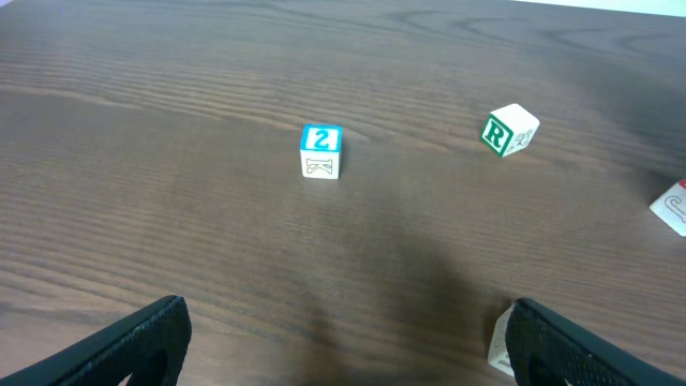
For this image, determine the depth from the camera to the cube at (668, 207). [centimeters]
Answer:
26.3 centimeters
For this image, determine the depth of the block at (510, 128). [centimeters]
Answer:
28.1 centimeters
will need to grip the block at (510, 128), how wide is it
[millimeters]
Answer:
43 millimeters
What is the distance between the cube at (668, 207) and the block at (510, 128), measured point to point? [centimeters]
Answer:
13.0 centimeters
